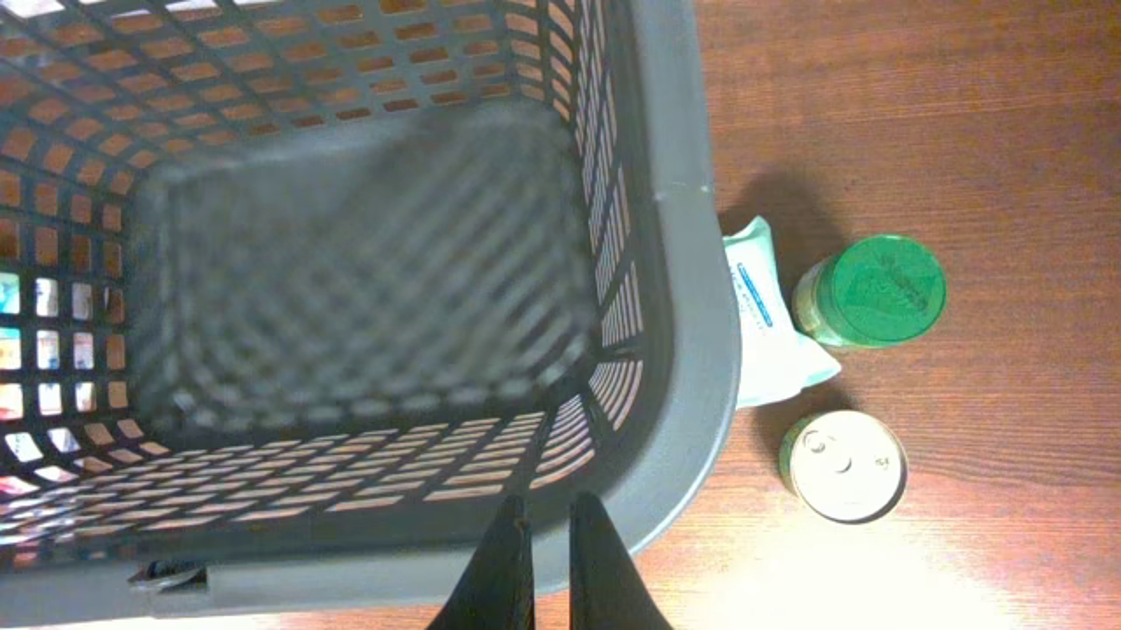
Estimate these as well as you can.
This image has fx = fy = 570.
- If the green jar at pixel <869, 296> slid sideways at a constant speed, which way, right or left, would get it out of the photo later?
- Left.
- Suppose the picture is rotated 270 degrees counterclockwise. Is the green jar at pixel <869, 296> then in the bottom or top half?
- Bottom.
